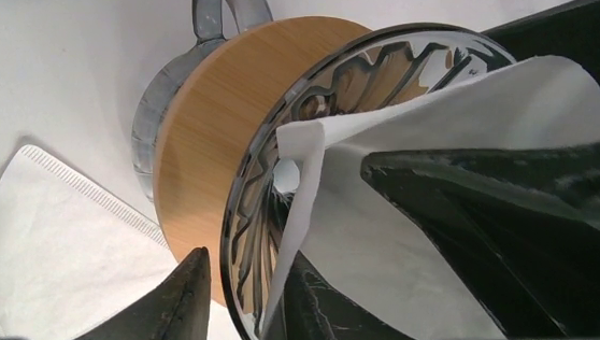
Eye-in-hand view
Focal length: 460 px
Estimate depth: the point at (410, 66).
~12.8 cm
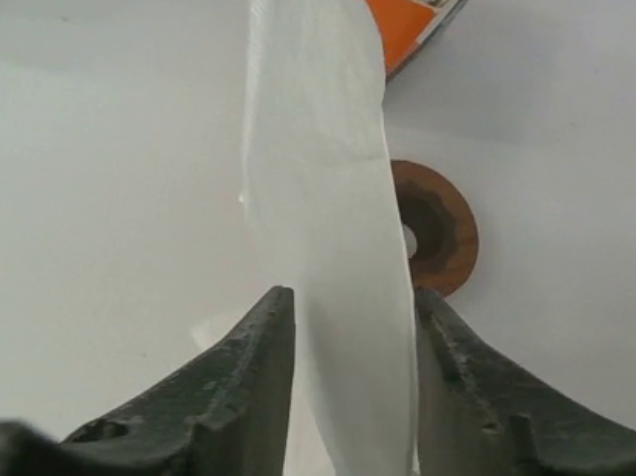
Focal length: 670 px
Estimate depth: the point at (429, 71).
~52.4 cm
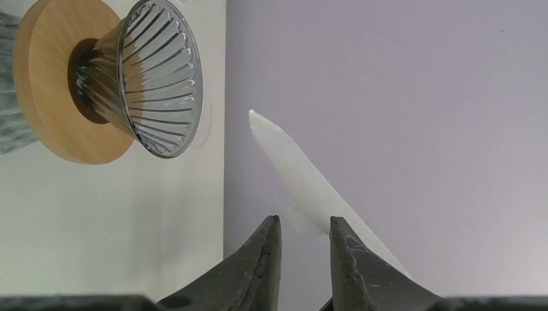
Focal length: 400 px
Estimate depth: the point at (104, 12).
~31.4 cm
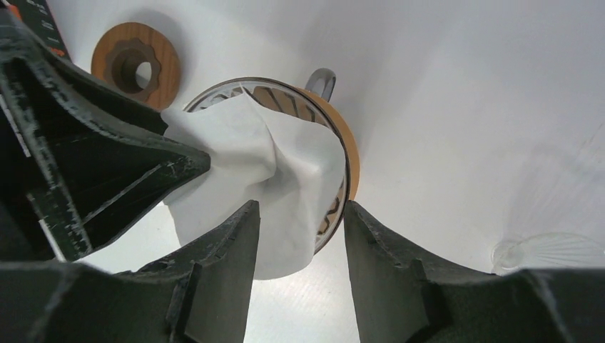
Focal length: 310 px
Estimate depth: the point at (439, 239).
~31.7 cm
